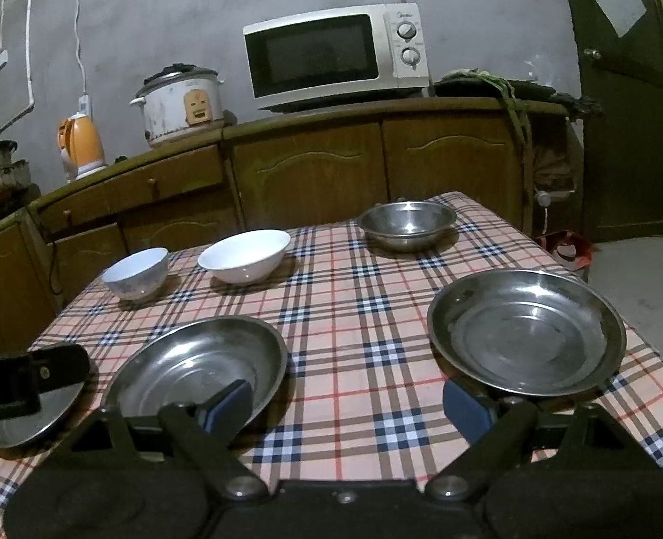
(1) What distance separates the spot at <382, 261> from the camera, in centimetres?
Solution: about 55.6 cm
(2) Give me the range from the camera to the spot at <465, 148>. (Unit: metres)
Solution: about 0.812 m
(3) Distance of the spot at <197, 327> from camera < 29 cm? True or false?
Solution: false
